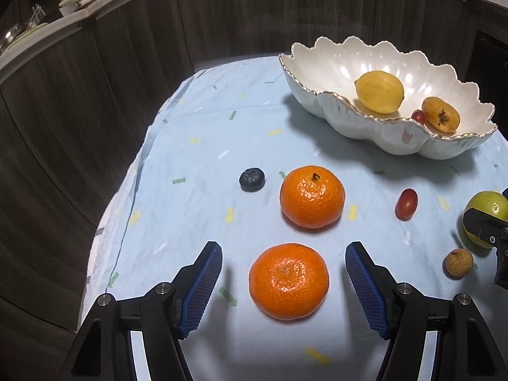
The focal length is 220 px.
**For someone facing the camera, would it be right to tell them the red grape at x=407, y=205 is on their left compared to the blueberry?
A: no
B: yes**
B

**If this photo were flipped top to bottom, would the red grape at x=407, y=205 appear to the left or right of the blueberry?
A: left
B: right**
B

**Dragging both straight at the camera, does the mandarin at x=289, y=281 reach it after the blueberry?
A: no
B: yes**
A

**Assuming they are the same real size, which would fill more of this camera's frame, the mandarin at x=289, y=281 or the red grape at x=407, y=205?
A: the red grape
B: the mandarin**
B

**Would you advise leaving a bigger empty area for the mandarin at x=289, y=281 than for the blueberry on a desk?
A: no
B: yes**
B

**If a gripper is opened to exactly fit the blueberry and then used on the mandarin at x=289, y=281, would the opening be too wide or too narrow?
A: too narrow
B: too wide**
A

